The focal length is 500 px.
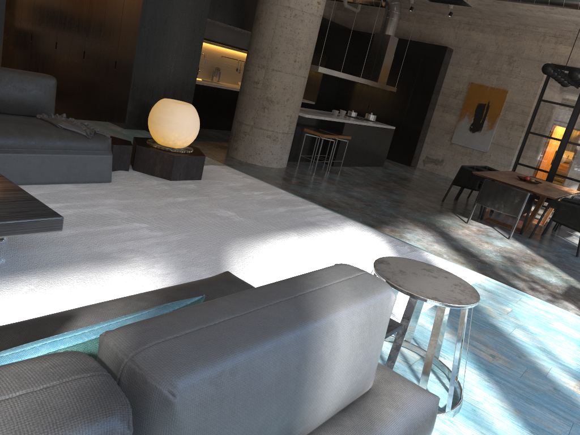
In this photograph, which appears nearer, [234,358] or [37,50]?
[234,358]

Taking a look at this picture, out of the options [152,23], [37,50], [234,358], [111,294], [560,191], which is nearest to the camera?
[234,358]

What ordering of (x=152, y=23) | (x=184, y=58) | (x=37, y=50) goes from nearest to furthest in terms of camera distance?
(x=152, y=23) → (x=184, y=58) → (x=37, y=50)

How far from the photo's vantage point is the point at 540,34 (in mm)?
11232

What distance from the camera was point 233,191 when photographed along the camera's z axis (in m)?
4.55

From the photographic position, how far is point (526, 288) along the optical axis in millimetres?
5462

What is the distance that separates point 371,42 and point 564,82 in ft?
19.0

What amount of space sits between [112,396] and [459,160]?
41.9 ft

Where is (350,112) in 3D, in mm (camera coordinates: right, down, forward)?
(1322, -2303, 11012)

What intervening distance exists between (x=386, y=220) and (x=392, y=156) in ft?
22.0

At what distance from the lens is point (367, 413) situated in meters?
1.29

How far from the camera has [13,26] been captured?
7718mm

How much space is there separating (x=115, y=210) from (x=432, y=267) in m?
2.13

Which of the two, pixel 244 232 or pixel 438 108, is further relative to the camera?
pixel 438 108

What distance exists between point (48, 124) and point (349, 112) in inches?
323

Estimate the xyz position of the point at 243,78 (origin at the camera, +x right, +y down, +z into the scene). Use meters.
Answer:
(-0.76, -2.30, 8.32)

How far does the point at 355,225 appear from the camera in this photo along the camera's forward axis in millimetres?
4474

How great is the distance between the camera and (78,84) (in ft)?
22.2

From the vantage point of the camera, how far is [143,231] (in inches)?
124

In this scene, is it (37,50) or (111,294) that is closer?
(111,294)

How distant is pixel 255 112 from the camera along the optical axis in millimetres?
8188

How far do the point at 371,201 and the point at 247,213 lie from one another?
4.09 meters

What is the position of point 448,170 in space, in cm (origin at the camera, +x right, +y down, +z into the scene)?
(402, -120, 1274)
